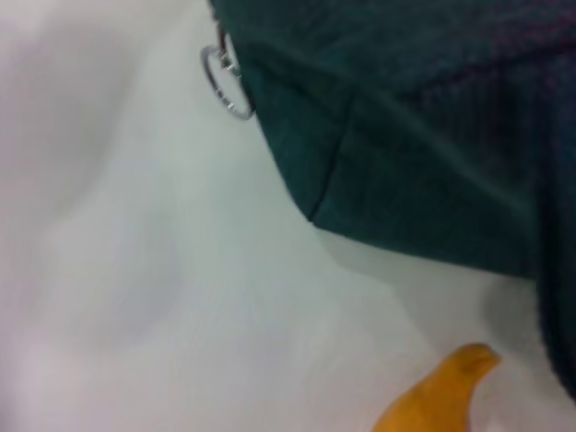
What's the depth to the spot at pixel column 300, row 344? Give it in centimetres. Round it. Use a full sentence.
In camera coordinates, the spot at pixel column 300, row 344 has a depth of 24 centimetres.
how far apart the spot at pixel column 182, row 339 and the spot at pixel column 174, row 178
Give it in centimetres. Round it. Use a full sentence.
The spot at pixel column 182, row 339 and the spot at pixel column 174, row 178 sit about 8 centimetres from each other.
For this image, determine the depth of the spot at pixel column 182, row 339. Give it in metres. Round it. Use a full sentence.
The spot at pixel column 182, row 339 appears at a camera distance of 0.24 metres.
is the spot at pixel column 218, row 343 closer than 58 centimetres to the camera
yes
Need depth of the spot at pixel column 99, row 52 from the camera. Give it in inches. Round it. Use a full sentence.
The distance between the lens and the spot at pixel column 99, row 52 is 12 inches.
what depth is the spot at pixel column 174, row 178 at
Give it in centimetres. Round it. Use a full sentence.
Relative to the camera, the spot at pixel column 174, row 178 sits at a depth of 27 centimetres.
